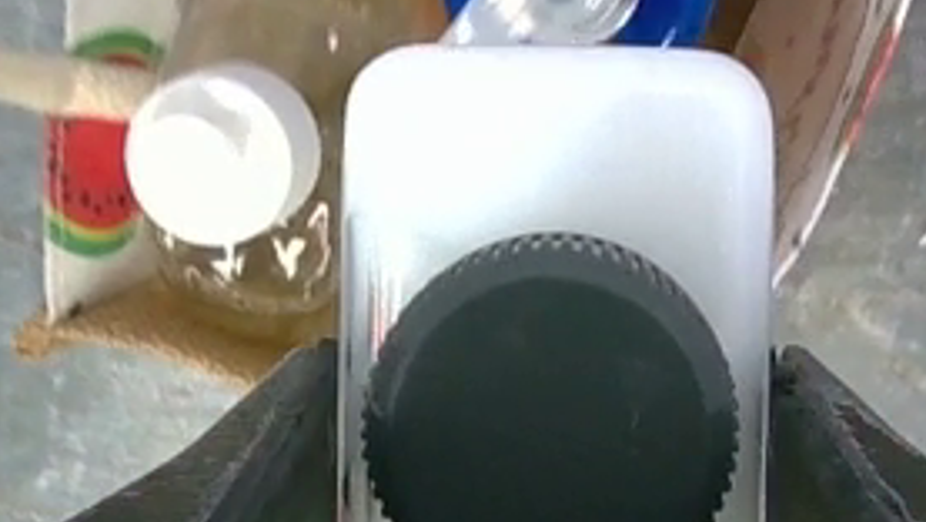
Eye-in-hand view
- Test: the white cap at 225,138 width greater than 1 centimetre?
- Yes.
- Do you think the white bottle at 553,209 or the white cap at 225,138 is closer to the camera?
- The white bottle.
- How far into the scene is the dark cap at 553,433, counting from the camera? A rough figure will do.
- 12 centimetres.
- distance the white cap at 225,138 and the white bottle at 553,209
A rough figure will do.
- 10 centimetres.
